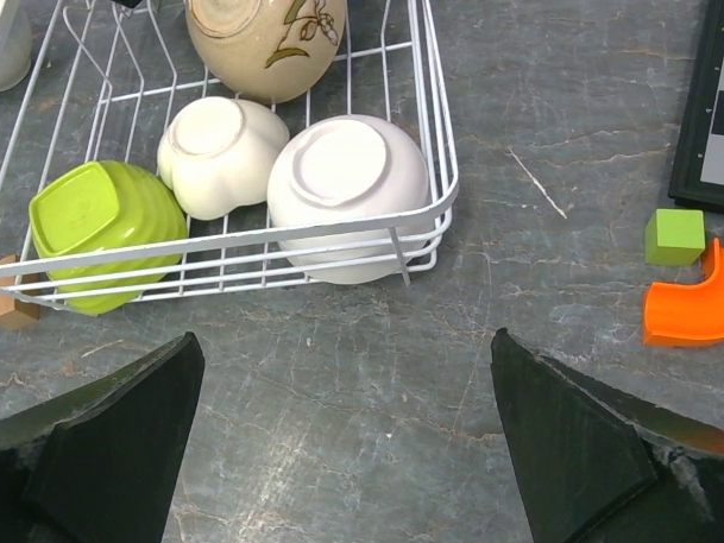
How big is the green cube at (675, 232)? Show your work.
Physical size ≈ 3.3 cm
Edge pixels: (675, 208), (675, 265)
Size in pixels = 265 − 208 = 57 px
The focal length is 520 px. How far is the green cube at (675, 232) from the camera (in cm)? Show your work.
Depth = focal length × physical size ÷ size in pixels = 520 × 3.3 ÷ 57 = 30.1 cm
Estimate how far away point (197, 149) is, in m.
0.341
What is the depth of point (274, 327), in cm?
34.8
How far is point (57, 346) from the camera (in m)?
0.380
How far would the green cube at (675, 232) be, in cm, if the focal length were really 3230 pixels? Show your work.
Depth = focal length × physical size ÷ size in pixels = 3230 × 3.3 ÷ 57 = 187.0 cm
